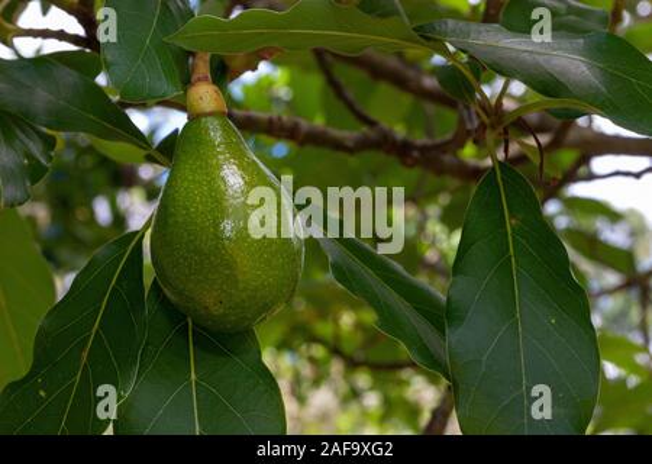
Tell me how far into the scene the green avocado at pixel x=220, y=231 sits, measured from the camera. Approximately 0.720 metres.
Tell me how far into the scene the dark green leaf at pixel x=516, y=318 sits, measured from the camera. Approximately 0.734 metres.
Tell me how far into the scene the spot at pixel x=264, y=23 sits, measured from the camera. Approximately 0.725 metres.
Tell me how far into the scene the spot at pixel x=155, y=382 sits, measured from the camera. Approximately 0.760 metres.
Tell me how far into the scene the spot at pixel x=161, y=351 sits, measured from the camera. Approximately 0.770 metres.
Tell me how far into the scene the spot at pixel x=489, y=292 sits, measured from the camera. Approximately 0.742 metres.
